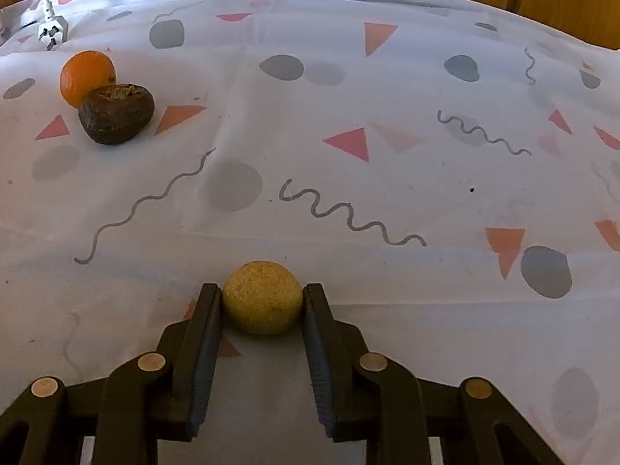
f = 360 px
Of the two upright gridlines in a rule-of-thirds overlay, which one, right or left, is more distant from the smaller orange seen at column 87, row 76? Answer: right
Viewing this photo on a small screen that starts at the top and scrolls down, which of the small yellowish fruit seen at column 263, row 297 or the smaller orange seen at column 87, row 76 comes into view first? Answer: the smaller orange
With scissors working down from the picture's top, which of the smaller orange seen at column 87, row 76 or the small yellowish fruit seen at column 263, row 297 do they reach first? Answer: the smaller orange
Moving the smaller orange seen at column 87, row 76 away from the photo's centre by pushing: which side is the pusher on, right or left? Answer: right
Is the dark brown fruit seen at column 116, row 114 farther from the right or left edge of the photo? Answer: right
